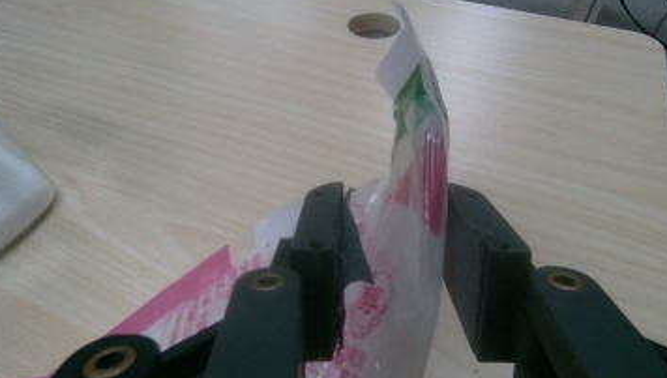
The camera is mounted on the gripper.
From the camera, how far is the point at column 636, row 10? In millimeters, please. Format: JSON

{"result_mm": 1389}

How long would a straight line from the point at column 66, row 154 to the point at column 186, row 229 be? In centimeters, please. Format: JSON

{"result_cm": 11.5}

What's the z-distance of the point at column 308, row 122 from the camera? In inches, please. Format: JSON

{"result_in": 11.5}

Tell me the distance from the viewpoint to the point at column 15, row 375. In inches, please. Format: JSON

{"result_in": 7.4}

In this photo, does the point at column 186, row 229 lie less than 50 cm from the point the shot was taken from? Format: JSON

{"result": true}

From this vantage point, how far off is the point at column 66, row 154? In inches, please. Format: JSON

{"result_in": 11.0}

